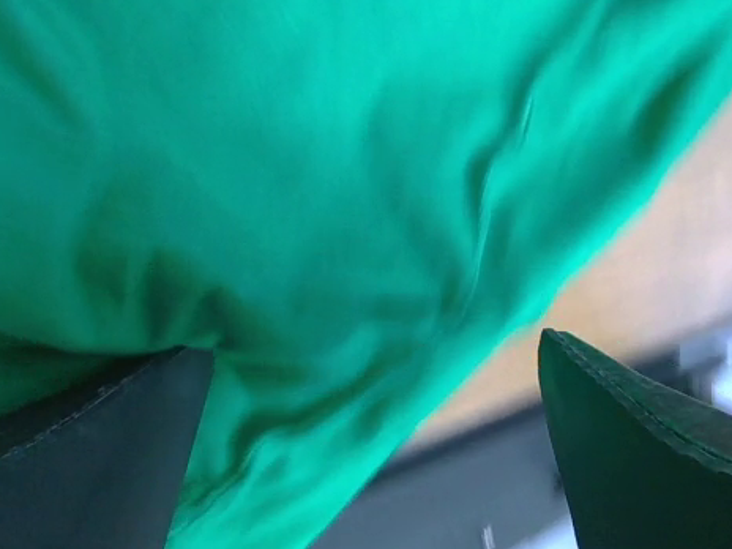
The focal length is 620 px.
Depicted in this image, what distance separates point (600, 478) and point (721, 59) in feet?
0.712

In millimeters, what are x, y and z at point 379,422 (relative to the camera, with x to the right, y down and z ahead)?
(5, 49, 204)

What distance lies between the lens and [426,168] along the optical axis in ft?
0.555

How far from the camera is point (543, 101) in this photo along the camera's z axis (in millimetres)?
189

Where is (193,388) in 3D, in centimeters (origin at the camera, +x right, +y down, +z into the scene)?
(-4.1, 2.7, 14.8)

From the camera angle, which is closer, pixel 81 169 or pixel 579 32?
pixel 81 169

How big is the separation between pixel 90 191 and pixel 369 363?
9.8 cm

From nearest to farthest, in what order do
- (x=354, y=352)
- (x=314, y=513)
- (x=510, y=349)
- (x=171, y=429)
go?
(x=171, y=429) → (x=354, y=352) → (x=314, y=513) → (x=510, y=349)

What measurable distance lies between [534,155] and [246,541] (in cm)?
15.1

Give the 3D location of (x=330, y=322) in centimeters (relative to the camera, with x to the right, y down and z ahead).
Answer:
(-0.9, 1.3, 16.6)

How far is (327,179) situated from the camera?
0.489 ft

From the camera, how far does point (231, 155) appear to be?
0.424 feet

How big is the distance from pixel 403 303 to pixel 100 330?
0.087m

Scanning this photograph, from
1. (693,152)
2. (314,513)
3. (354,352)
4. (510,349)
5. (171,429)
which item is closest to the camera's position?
(171,429)

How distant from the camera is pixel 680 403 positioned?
9.5cm

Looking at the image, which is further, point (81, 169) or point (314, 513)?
point (314, 513)

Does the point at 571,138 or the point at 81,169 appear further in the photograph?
the point at 571,138

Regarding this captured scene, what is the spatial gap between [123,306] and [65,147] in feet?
0.111

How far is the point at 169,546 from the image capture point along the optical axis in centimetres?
16.7

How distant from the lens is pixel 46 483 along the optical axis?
8.6 cm

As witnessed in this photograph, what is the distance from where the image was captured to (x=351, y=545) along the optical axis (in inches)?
9.67

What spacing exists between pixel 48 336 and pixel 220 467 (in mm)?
67

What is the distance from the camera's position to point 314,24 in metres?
0.129
